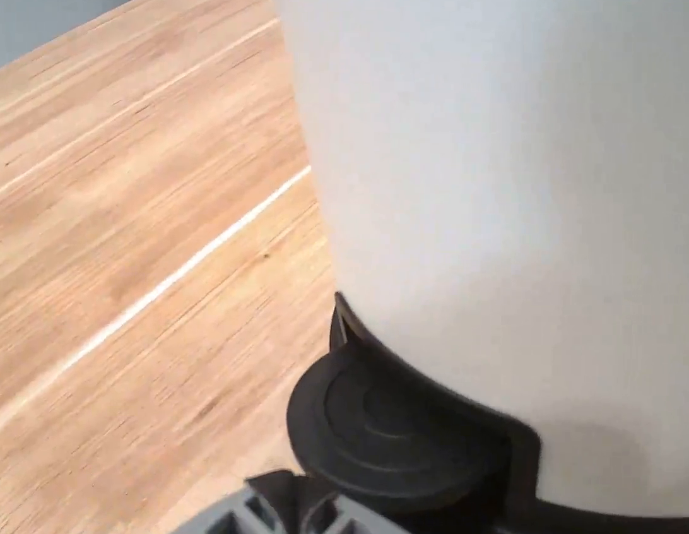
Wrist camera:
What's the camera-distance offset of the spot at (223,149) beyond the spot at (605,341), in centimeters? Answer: about 26.0 cm
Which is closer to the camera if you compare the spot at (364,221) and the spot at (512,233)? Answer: the spot at (512,233)
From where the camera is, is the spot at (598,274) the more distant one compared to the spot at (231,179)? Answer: no
